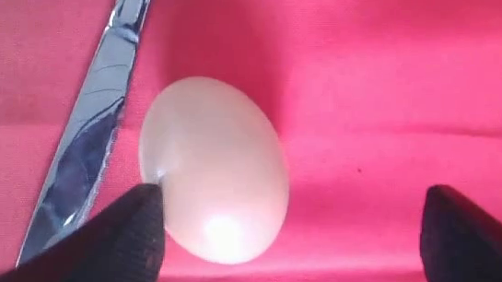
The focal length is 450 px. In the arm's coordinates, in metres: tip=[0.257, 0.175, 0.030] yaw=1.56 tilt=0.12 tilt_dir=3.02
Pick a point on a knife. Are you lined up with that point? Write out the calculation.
Knife: at (109, 81)
Spot straight below the gripper: (293, 179)
Offset right in the picture: about -0.061 m
Offset up in the picture: about 0.026 m
Picture right, in the arm's axes = (cos(yaw), sin(yaw)) = (cos(1.56), sin(1.56)) = (0.011, 1.000)
Picture up, in the arm's axes = (-sin(yaw), cos(yaw)) = (-1.000, 0.011)
Move = offset right * picture right + offset up * picture up = -0.061 * (0.011, 1.000) + 0.026 * (-1.000, 0.011) = (-0.027, -0.061) m
Goal = tip + move = (0.257, 0.175) + (-0.027, -0.061) = (0.230, 0.114) m
Distance to move = sqrt((-0.027)^2 + (-0.061)^2) = 0.067 m
Lined up (within 0.02 m)? 0.067 >= 0.02, so no
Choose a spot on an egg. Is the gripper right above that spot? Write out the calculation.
Egg: at (214, 170)
Spot straight below the gripper: (293, 179)
Offset right in the picture: about -0.023 m
Offset up in the picture: about 0.009 m
Picture right, in the arm's axes = (cos(yaw), sin(yaw)) = (cos(1.56), sin(1.56)) = (0.011, 1.000)
Picture up, in the arm's axes = (-sin(yaw), cos(yaw)) = (-1.000, 0.011)
Move = offset right * picture right + offset up * picture up = -0.023 * (0.011, 1.000) + 0.009 * (-1.000, 0.011) = (-0.009, -0.023) m
Goal = tip + move = (0.257, 0.175) + (-0.009, -0.023) = (0.248, 0.152) m
Distance to move = sqrt((-0.009)^2 + (-0.023)^2) = 0.025 m
Lined up (within 0.02 m)? 0.025 >= 0.02, so no
